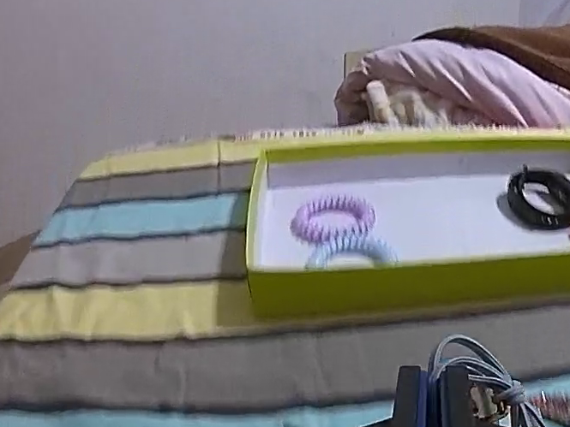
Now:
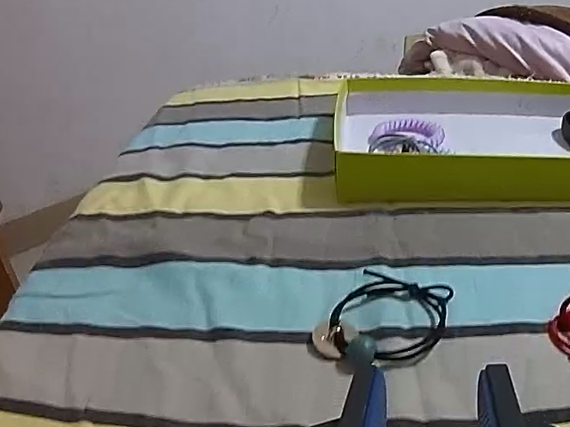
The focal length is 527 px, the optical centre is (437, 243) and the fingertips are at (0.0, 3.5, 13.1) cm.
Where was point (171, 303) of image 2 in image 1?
out of view
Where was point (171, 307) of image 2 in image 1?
out of view
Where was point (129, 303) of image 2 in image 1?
out of view
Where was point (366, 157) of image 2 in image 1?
[282, 274]
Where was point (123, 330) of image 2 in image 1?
out of view
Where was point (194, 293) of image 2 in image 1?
out of view
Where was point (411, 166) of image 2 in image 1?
[333, 280]
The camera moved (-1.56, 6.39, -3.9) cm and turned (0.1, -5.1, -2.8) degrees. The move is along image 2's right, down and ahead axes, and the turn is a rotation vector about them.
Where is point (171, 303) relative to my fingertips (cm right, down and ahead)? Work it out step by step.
In image 1: out of view, so can't triangulate
Depth: about 23.9 cm
Right of the camera: about -13.3 cm
Down from the camera: about 3.0 cm
Offset = (right, down, depth) - fingertips = (-13.3, 3.0, 23.9) - (0.0, 3.5, 13.1) = (-13.3, -0.5, 10.8) cm
Between the fingers? no
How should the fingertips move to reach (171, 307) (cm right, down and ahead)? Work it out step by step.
In image 1: out of view, so can't triangulate
Depth: about 23.7 cm
Right of the camera: about -13.2 cm
Down from the camera: about 3.2 cm
Offset = (right, down, depth) - fingertips = (-13.2, 3.2, 23.7) - (0.0, 3.5, 13.1) = (-13.2, -0.3, 10.6) cm
Between the fingers? no
